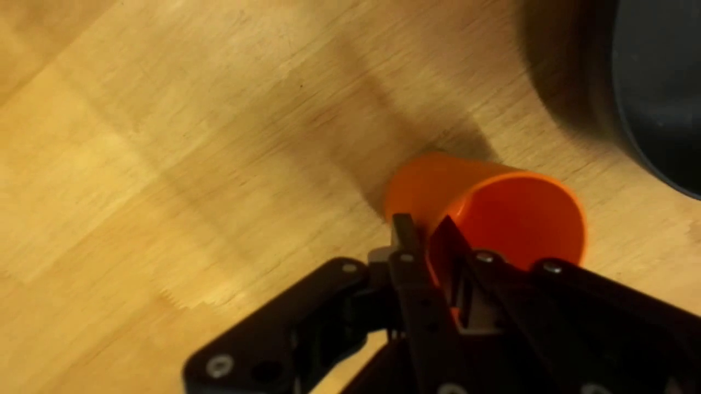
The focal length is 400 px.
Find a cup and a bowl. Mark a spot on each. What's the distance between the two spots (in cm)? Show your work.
Cup: pixel (523, 213), depth ≈ 20.3 cm
Bowl: pixel (663, 93), depth ≈ 22.5 cm
Difference across the image ≈ 11.0 cm
Depth difference = 22.5 - 20.3 = 2.2 cm
Straight-line distance = √(difference across the image² + depth difference²) = √(11.0² + 2.2²) = 11.2 cm
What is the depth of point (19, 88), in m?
0.21
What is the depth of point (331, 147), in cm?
23.1
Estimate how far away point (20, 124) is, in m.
0.22
